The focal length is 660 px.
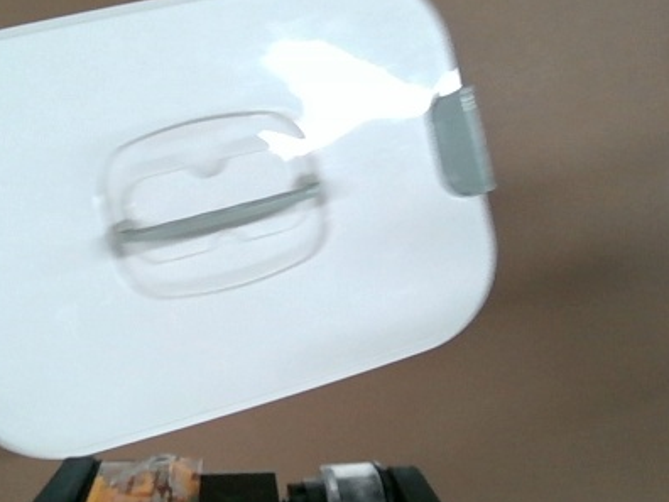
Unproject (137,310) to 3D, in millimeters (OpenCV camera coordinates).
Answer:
(-109, 33, 355)

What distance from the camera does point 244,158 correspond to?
369 millimetres

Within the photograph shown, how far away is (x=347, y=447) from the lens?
1.800ft

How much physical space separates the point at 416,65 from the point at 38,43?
21.4 centimetres

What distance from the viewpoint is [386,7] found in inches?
15.38

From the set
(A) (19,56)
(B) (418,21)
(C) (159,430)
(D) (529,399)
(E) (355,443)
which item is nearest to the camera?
(A) (19,56)

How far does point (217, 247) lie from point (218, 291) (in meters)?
0.025

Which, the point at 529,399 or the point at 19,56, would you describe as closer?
the point at 19,56

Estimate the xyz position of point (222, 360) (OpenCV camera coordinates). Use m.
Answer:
(-0.064, 0.063, 0.369)

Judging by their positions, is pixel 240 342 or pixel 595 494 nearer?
pixel 240 342

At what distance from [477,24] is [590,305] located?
0.876ft

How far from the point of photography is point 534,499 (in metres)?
0.597

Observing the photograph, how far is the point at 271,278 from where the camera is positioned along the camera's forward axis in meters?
0.375

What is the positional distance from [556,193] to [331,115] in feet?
0.951

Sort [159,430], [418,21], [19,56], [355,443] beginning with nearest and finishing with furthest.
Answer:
[19,56] < [159,430] < [418,21] < [355,443]

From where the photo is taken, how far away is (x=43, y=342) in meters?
0.341

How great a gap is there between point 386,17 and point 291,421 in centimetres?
32.0

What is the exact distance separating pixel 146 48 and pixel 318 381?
8.38 inches

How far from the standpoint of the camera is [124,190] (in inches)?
13.84

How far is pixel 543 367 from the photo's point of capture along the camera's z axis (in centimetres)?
59.5

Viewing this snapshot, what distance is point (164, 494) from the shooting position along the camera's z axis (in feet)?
0.444

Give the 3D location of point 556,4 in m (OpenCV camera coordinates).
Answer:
(0.193, -0.215, 0.588)

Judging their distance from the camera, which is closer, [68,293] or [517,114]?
[68,293]
